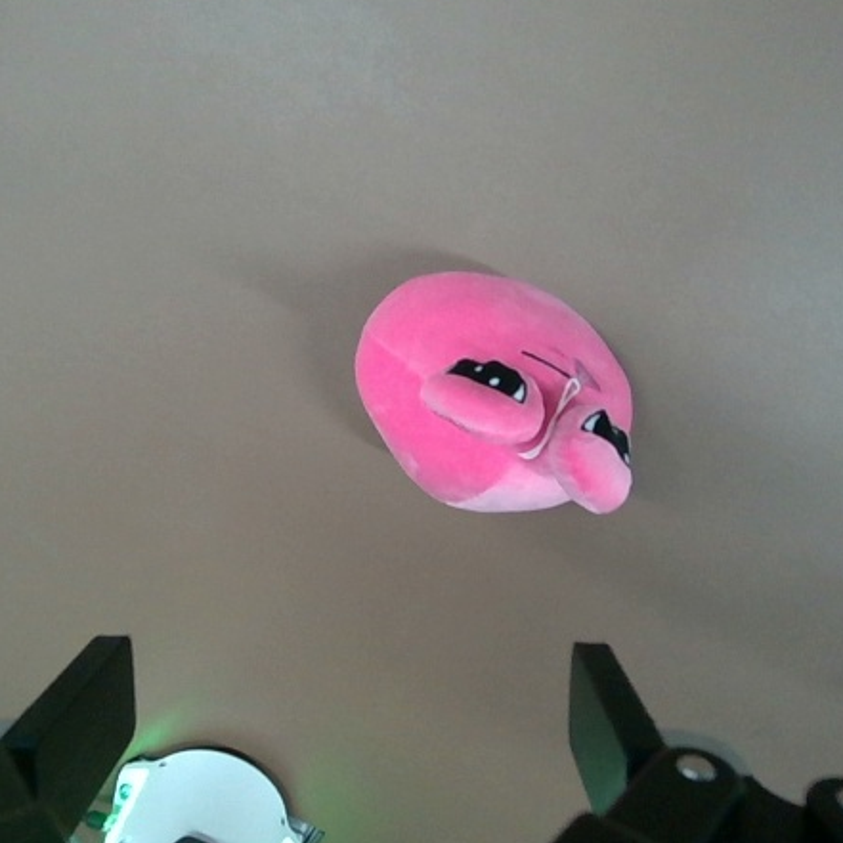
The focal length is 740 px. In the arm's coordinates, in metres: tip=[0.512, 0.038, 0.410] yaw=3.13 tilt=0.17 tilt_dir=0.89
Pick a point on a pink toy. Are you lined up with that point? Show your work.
Pink toy: at (497, 398)
Where the gripper would land: (430, 413)
Offset right in the picture ≈ 0.037 m
Offset up in the picture ≈ 0.019 m
Picture right, in the arm's axes = (cos(yaw), sin(yaw)) = (cos(3.13), sin(3.13)) = (-1.000, 0.012)
Picture up, in the arm's axes = (-sin(yaw), cos(yaw)) = (-0.012, -1.000)
Move = offset right × picture right + offset up × picture up = 0.037 × (-1.000, 0.012) + 0.019 × (-0.012, -1.000) = (-0.037, -0.019) m
Target = tip + move = (0.512, 0.038) + (-0.037, -0.019) = (0.475, 0.019) m
Distance to move = √((-0.037)² + (-0.019)²) = 0.042 m
Lined up (within 0.02 m)? 0.042 ≥ 0.02, so no
